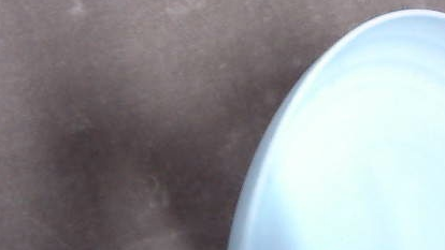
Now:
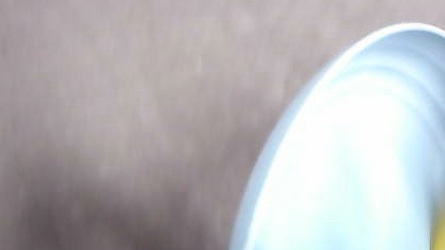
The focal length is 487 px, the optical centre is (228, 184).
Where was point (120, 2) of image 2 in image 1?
out of view
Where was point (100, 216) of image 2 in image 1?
hidden
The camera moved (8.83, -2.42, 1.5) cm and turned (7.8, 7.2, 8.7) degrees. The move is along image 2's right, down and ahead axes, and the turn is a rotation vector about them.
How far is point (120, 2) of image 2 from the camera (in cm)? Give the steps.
In image 1: out of view, so can't triangulate
Estimated depth: about 43.0 cm
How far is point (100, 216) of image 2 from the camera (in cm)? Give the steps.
In image 1: hidden, so can't triangulate
Estimated depth: about 33.3 cm
